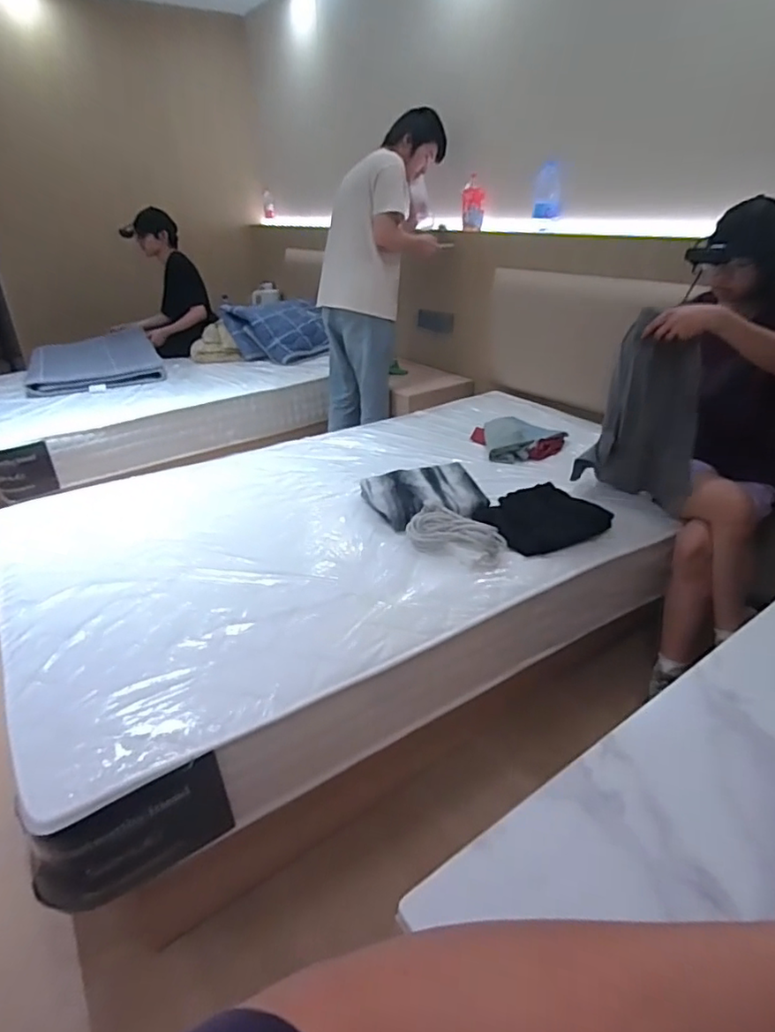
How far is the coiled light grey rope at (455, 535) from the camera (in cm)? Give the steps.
Edge pixels: (410, 520), (501, 554)
Physical size ≈ 23.0 cm
Size in the image = √((501 - 410)² + (554 - 520)²) = 97 px
Focal length ≈ 570 px
Distance = focal length · physical size / size in the image = 570 · 23.0 / 97 = 135.2 cm
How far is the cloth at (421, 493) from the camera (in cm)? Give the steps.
Edge pixels: (369, 506), (477, 484)
Physical size ≈ 29.6 cm
Size in the image = √((477 - 369)² + (506 - 484)²) = 110 px
Distance = focal length · physical size / size in the image = 570 · 29.6 / 110 = 153.4 cm
